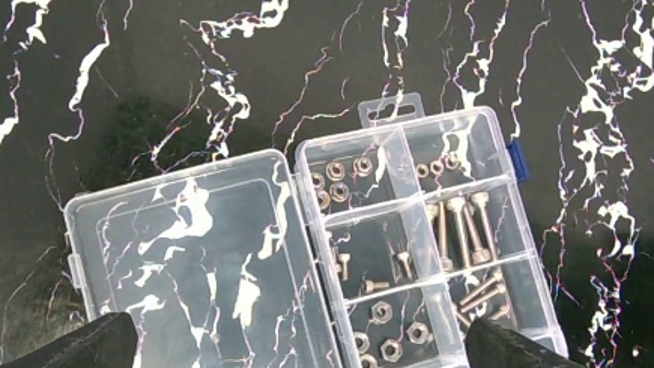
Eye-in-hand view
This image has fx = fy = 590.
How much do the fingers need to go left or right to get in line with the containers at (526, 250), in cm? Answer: From here, 13.8 centimeters to the right.
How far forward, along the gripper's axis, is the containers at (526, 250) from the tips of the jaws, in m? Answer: About 0.162 meters.
